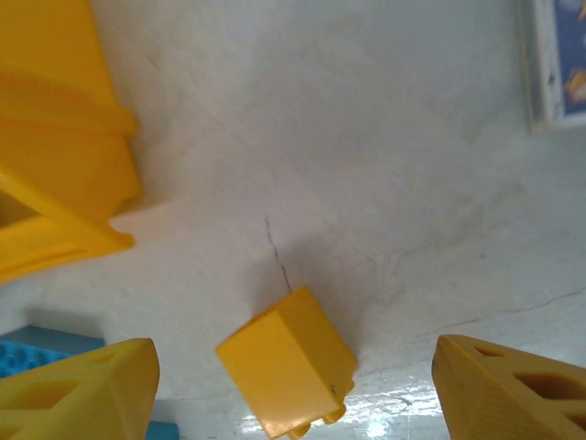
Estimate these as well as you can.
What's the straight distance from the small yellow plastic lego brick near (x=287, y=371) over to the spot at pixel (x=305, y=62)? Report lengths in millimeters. about 114 mm
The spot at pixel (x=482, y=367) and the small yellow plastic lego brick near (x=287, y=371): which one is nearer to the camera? the spot at pixel (x=482, y=367)
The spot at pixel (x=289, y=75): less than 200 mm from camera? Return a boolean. true
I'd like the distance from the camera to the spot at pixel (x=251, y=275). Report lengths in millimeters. about 158 mm
